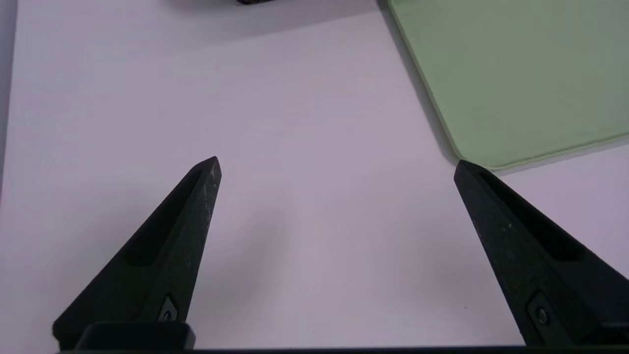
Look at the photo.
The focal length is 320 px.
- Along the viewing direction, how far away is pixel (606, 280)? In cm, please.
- 7.0 centimetres
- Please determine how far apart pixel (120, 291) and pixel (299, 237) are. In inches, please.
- 8.4 inches
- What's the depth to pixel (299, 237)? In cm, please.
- 27.8 centimetres
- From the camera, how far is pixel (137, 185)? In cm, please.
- 29.8 centimetres
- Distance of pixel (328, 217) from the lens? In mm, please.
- 284 millimetres
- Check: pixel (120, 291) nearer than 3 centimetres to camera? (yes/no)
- No
